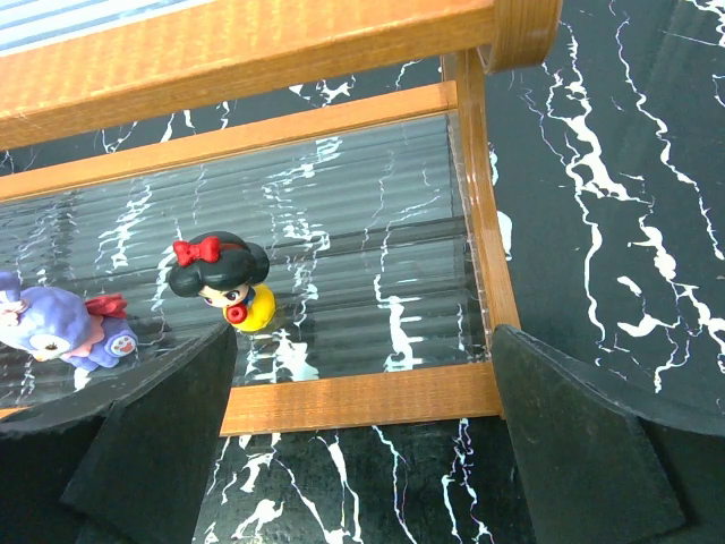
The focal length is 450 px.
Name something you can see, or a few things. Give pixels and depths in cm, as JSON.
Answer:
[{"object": "purple toy", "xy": [62, 329], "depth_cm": 18.6}, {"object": "dark-haired toy", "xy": [221, 282], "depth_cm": 17.3}]

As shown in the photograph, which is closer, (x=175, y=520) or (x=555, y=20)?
(x=555, y=20)

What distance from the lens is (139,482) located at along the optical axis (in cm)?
8.7

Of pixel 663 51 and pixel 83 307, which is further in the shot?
pixel 663 51

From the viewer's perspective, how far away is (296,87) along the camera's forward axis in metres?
0.32

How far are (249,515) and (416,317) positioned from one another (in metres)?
0.12

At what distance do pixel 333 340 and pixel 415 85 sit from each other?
183mm

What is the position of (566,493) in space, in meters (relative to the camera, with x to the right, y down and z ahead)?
(0.042, 0.046, 0.093)

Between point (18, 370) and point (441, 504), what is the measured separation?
24.9cm

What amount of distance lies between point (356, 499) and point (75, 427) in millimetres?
144

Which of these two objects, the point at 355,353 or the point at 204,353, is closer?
the point at 204,353

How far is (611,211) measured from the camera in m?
0.22

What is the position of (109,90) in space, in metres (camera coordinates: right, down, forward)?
(-0.051, -0.037, 0.087)

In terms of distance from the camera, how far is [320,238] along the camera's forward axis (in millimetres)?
252

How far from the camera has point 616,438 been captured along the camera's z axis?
0.07 m

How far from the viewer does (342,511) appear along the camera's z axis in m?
0.19

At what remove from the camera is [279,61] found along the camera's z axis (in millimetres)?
82

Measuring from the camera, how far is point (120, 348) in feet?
0.70
